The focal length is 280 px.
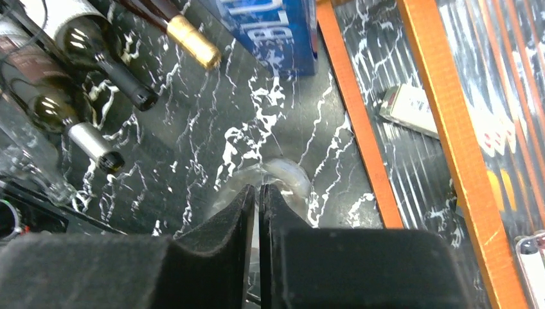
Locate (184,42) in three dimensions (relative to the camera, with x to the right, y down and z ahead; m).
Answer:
(-0.101, -0.131, 0.316)

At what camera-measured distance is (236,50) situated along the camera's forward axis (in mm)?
361

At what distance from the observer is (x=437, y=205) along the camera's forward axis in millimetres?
341

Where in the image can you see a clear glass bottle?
(289, 177)

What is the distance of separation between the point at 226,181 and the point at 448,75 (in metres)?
0.285

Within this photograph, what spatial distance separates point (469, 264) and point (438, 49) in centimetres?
29.4

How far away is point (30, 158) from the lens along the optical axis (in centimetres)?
37.5

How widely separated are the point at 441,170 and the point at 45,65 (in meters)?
0.503

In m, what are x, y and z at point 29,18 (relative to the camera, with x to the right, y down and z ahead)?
(-0.285, -0.163, 0.324)

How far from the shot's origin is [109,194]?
420 mm

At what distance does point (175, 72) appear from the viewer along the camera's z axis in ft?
1.241

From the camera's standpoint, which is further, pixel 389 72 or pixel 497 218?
pixel 389 72

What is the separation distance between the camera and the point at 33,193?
44.7cm

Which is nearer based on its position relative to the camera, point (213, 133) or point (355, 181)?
point (355, 181)

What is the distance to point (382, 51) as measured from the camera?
0.331 meters

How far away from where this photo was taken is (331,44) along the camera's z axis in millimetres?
319

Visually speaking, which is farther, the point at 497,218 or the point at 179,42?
the point at 179,42

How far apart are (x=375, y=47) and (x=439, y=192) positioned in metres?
0.192
